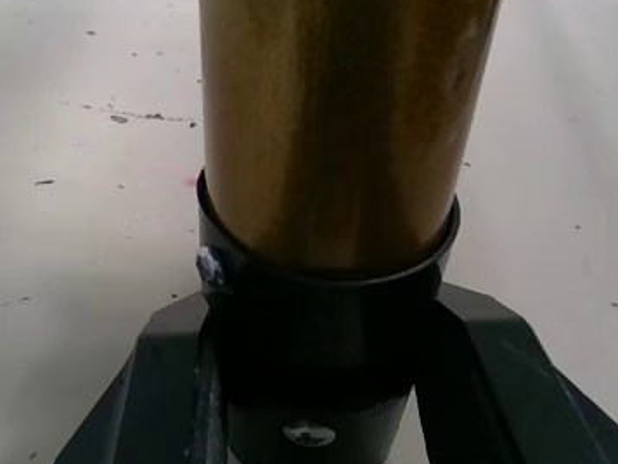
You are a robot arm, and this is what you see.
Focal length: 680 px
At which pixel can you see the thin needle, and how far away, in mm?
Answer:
no thin needle visible
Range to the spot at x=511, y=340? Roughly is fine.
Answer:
roughly 72 mm
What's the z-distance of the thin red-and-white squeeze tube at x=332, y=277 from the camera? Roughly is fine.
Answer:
no thin red-and-white squeeze tube in this image
